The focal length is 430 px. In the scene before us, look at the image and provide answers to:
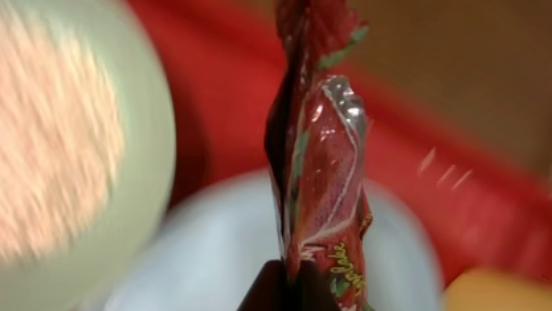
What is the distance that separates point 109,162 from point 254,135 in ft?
0.209

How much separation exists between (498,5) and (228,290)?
0.717ft

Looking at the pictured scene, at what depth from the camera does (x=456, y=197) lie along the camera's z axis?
0.814ft

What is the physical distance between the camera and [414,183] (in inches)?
9.27

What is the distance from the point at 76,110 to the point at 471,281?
223 mm

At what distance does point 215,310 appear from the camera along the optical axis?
202mm

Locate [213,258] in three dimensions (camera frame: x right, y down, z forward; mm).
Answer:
(-28, 46, 197)

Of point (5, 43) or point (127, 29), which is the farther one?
point (5, 43)

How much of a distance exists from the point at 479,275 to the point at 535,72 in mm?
132

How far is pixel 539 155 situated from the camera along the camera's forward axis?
27.3 centimetres

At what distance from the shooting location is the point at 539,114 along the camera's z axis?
10.54 inches

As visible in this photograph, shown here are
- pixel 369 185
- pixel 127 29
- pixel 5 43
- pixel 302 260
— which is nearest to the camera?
pixel 302 260

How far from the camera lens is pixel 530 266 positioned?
28.1 cm

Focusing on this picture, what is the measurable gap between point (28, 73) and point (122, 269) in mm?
77

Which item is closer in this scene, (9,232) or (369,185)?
(9,232)

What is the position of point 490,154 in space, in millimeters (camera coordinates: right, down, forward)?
(120, -1, 236)

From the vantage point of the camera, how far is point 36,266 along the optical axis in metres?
0.159

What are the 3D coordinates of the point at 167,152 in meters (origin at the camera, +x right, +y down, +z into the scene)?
(-0.034, -0.001, 0.138)

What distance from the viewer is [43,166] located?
0.158m

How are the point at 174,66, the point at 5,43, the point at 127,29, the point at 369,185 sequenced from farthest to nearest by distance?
1. the point at 369,185
2. the point at 174,66
3. the point at 5,43
4. the point at 127,29

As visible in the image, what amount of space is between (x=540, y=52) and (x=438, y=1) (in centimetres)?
8.8

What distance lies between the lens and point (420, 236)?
0.783ft

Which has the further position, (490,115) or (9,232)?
(490,115)
